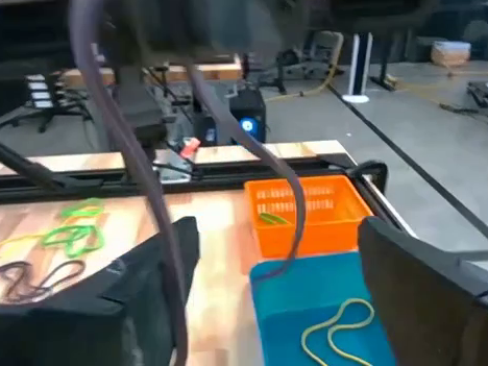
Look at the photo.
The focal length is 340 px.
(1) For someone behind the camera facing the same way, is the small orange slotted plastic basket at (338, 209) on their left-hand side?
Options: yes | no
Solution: no
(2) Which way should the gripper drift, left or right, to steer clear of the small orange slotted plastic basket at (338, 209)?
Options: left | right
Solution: left
